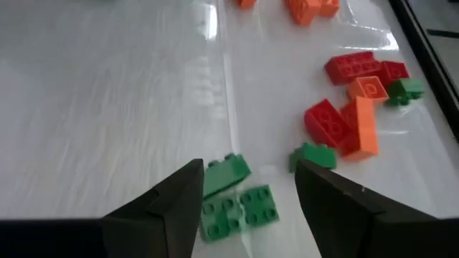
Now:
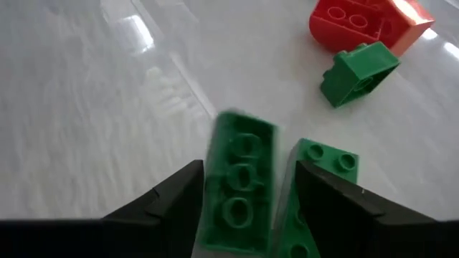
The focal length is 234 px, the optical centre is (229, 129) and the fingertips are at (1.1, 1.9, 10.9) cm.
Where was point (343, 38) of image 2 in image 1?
[321, 134]
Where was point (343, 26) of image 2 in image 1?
[324, 128]
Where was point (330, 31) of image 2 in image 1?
[314, 127]
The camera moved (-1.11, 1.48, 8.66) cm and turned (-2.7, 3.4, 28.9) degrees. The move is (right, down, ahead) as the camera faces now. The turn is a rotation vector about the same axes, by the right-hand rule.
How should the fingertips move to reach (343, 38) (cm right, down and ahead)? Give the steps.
Match in image 1: (321, 134)
Lens distortion: small
Without the rotation = (321, 134) rotated by (2.7, -3.4, -28.9) degrees = (295, 82)
Parallax in x = 295 - 343 = -48 px
Pixels from centre = 295 - 229 = 66 px
Depth = (focal length * move right - pixels from centre * move ahead) / parallax = (234 * (-1.11) - 66 * 8.66) / (-48) = (-259.74 - 571.56) / (-48) = -831.3 / (-48) = 17.3 cm
Right of the camera ~ 8.6 cm
Down from the camera ~ -6.8 cm
From the fingertips = (right, down, depth) - fingertips = (8.6, -6.8, 17.3) - (1.1, 1.9, 10.9) = (7.5, -8.7, 6.4) cm
Between the fingers? no
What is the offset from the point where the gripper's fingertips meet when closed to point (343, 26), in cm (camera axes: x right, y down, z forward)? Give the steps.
Match in image 1: (324, 128)
Lens distortion: small
Without the rotation = (324, 128) rotated by (2.7, -3.4, -28.9) degrees = (295, 76)
Parallax in y = 76 - 26 = 50 px
Pixels from centre = 76 - 129 = -53 px
Depth = (focal length * move down - pixels from centre * move ahead) / parallax = (234 * 1.48 - (-53) * 8.66) / 50 = (346.32 - (-458.98)) / 50 = 805.3 / 50 = 16.1 cm
Right of the camera ~ 8.0 cm
Down from the camera ~ -7.2 cm
From the fingertips = (right, down, depth) - fingertips = (8.0, -7.2, 16.1) - (1.1, 1.9, 10.9) = (6.9, -9.1, 5.2) cm
Between the fingers? no
